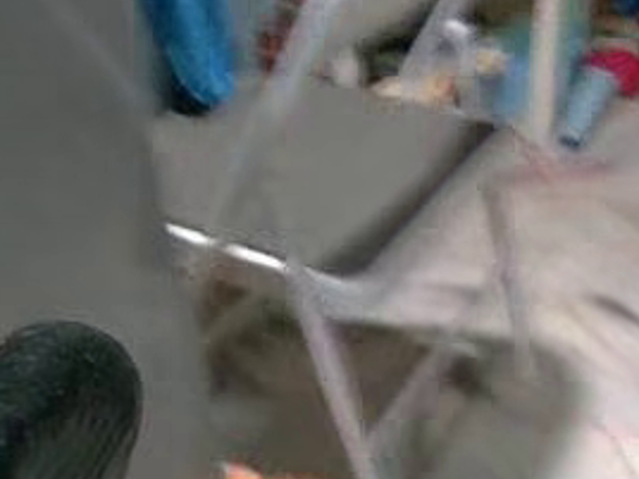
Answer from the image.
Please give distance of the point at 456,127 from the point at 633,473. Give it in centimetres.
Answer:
About 46.5 centimetres.
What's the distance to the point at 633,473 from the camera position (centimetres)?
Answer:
About 112.9 centimetres.
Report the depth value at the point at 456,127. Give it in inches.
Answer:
About 42.4 inches.
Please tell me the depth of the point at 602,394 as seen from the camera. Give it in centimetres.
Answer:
About 124.6 centimetres.
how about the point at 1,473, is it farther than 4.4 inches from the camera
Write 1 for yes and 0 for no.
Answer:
0
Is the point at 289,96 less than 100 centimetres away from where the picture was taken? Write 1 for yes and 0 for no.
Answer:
1
